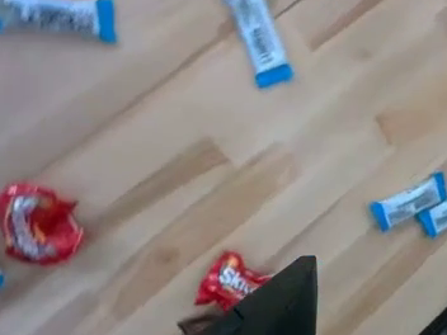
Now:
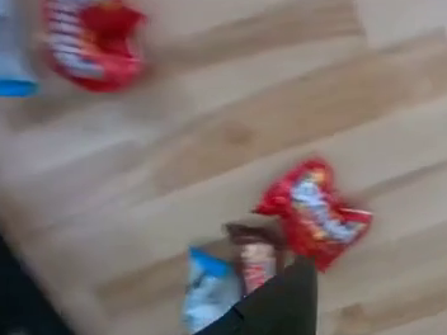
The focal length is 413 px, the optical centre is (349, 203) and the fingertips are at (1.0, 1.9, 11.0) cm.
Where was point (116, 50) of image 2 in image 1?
[60, 231]
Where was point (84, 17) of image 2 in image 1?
[31, 217]
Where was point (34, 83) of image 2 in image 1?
[0, 276]
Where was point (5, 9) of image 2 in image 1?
out of view
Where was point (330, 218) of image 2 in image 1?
[252, 287]
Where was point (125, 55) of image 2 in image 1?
[69, 231]
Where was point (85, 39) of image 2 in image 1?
[36, 232]
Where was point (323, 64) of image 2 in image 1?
[209, 188]
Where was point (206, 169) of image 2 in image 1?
[150, 288]
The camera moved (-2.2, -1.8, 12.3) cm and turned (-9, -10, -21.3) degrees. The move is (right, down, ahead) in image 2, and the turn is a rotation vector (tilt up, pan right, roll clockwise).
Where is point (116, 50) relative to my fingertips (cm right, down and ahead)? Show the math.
Match in image 1: (60, 231)
Lens distortion: small
Corrected for the turn = (60, 231) rotated by (9, 10, 21.3) degrees = (171, 81)
Shift in x = 171 - 116 = 55 px
Pixels from centre = 171 - 349 = -178 px
Depth = (focal length * move right - pixels from centre * move ahead) / shift = (413 * (-2.2) - (-178) * 12.3) / 55 = (-908.6 - (-2189.4)) / 55 = 1280.8 / 55 = 23.3 cm
Right of the camera: about -13.3 cm
Down from the camera: about -8.7 cm
Offset = (right, down, depth) - fingertips = (-13.3, -8.7, 23.3) - (1.0, 1.9, 11.0) = (-14.3, -10.6, 12.3) cm
Between the fingers? no
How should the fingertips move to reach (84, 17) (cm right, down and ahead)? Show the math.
Match in image 1: (31, 217)
Lens distortion: small
Corrected for the turn = (31, 217) rotated by (9, 10, 21.3) degrees = (151, 60)
Shift in x = 151 - 84 = 67 px
Pixels from centre = 151 - 349 = -198 px
Depth = (focal length * move right - pixels from centre * move ahead) / shift = (413 * (-2.2) - (-198) * 12.3) / 67 = (-908.6 - (-2435.4)) / 67 = 1526.8 / 67 = 22.8 cm
Right of the camera: about -14.8 cm
Down from the camera: about -10.4 cm
Offset = (right, down, depth) - fingertips = (-14.8, -10.4, 22.8) - (1.0, 1.9, 11.0) = (-15.8, -12.3, 11.8) cm
Between the fingers? no
